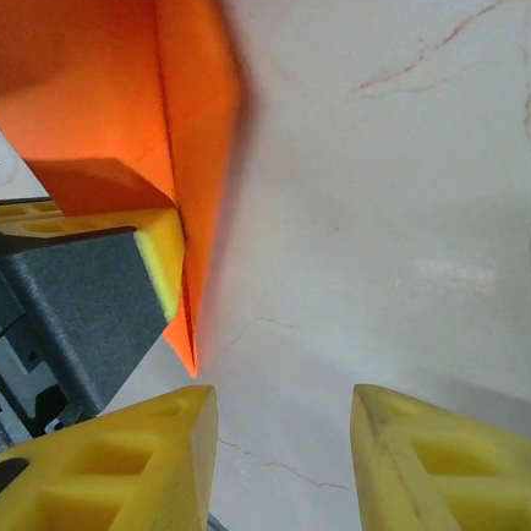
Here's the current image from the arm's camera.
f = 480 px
Question: How far ahead of the fingertips is the plane at (109, 54), measured along the gripper's pointing direction? Roughly is fine.
Answer: 72 millimetres

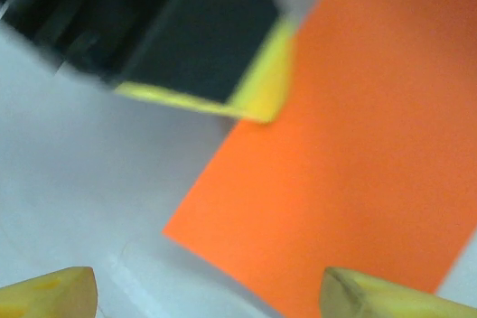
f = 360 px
Question: How far ahead of the fingertips is the paper at (368, 150), measured along the gripper's pointing direction? Roughly is fine.
Answer: 61 millimetres

